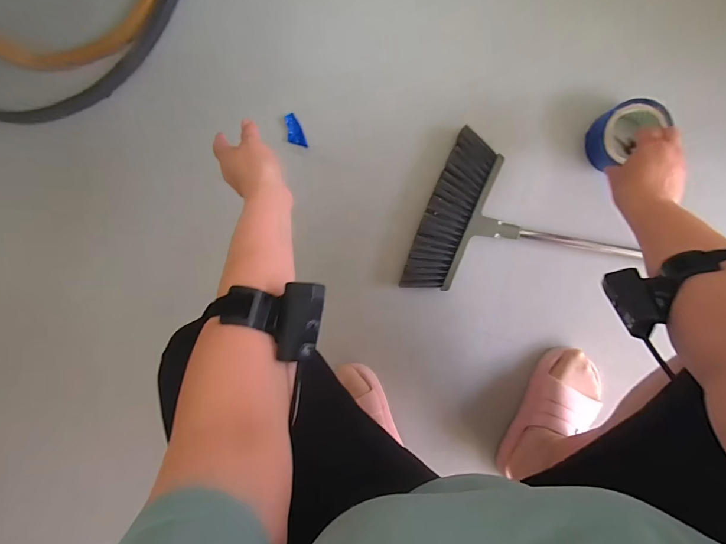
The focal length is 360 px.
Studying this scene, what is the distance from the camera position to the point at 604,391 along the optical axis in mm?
613

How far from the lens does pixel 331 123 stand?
652 millimetres

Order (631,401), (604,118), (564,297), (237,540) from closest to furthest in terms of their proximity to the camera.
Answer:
(237,540) → (631,401) → (604,118) → (564,297)

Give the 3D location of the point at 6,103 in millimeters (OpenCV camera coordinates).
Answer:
(-735, -347, 731)

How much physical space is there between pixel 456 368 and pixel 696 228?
40.0cm

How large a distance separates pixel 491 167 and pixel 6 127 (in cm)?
101.9

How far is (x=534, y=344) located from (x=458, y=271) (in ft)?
0.63

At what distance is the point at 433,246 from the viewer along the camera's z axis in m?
0.62

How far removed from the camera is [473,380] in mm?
653

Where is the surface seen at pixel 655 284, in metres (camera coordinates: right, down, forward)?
(0.282, 0.012, 0.346)

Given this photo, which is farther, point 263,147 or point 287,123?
point 287,123

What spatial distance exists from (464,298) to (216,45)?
648 millimetres

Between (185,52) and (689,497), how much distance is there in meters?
1.03

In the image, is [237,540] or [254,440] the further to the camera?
[254,440]

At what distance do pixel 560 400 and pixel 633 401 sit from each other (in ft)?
0.56

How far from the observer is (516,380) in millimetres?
658

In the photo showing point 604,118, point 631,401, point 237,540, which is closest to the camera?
point 237,540

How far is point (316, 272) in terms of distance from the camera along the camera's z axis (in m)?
0.67

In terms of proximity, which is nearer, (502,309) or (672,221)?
(672,221)

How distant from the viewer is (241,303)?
316 millimetres

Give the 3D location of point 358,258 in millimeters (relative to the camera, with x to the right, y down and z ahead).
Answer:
(-9, -26, 673)

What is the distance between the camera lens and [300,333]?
30.7cm

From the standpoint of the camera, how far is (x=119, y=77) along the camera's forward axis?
2.177ft
